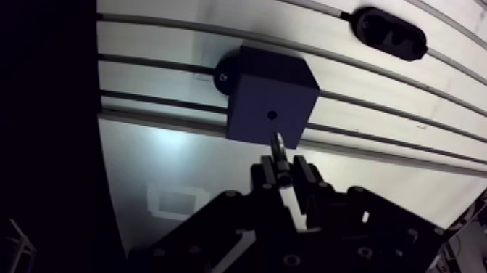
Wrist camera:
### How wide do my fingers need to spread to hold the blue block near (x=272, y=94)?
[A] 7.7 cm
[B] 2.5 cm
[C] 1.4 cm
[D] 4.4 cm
A

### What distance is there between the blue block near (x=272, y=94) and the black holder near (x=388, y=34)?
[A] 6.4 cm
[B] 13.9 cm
B

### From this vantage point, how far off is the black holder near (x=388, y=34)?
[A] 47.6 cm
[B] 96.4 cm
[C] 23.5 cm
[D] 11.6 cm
C

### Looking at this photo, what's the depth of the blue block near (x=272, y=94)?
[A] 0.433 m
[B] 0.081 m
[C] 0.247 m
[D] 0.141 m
C

